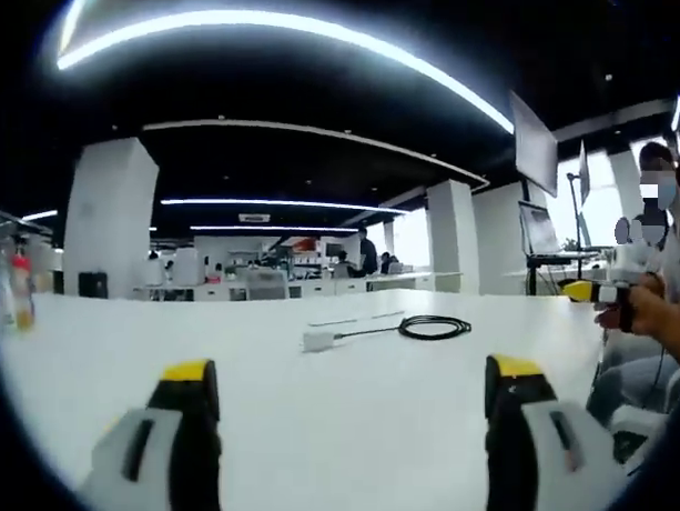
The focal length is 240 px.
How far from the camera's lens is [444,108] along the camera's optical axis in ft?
7.970

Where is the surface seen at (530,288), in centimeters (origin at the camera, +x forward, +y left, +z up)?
(81.6, -89.2, -15.6)

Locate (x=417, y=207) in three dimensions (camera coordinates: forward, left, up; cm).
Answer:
(581.6, -203.5, 126.9)

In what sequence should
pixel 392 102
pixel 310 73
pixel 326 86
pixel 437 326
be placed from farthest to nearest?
pixel 392 102 → pixel 326 86 → pixel 310 73 → pixel 437 326

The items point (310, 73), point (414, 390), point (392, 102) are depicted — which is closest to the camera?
point (414, 390)

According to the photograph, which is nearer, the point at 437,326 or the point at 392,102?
the point at 437,326

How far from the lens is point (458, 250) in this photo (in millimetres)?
4240

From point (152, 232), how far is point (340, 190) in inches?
212.14

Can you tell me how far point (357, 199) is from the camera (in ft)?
18.628

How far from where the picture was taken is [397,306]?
2.669 ft

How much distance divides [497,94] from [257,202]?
195.42 inches

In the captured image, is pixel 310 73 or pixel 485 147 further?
pixel 485 147

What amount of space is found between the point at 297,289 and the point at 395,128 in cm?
257.6

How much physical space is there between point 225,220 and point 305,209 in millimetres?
2115

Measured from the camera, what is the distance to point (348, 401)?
21.3 centimetres

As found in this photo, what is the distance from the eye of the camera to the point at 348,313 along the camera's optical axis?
71.9cm

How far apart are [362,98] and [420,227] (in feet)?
13.263

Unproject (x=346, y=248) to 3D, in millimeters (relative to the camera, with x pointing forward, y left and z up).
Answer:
(6192, -175, 191)

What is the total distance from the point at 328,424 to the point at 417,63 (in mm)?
2326

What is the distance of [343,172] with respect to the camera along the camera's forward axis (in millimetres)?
4270

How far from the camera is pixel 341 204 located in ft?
18.773

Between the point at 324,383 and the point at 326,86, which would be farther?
the point at 326,86

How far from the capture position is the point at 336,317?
2.246ft
